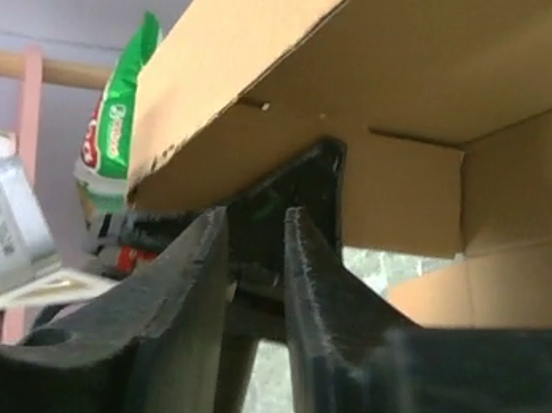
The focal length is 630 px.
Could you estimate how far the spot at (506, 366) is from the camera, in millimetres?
Depth: 41 mm.
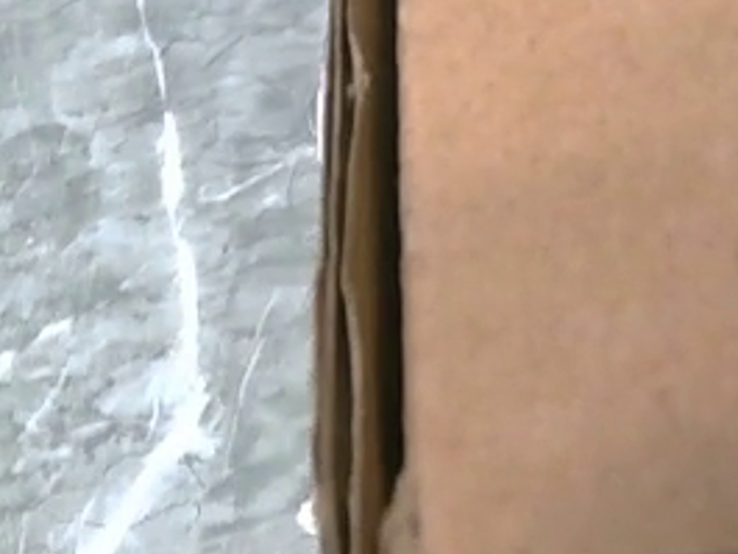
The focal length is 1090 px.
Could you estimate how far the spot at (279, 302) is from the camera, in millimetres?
Depth: 273 mm.
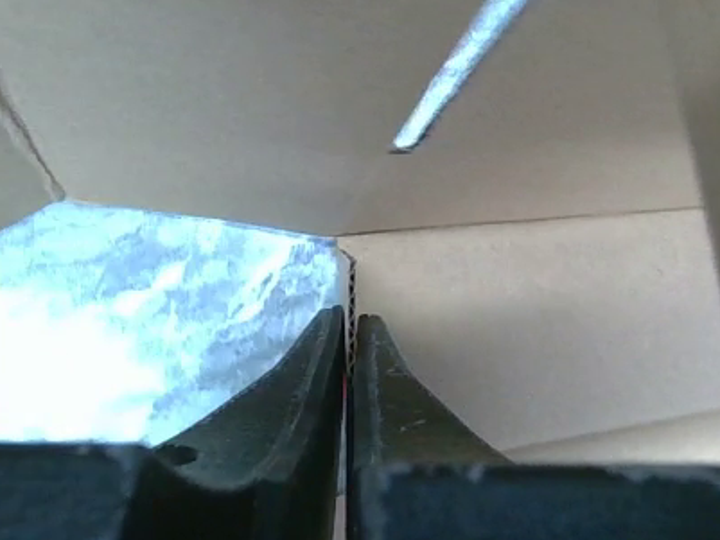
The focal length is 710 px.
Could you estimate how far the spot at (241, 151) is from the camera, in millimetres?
Depth: 133 mm.
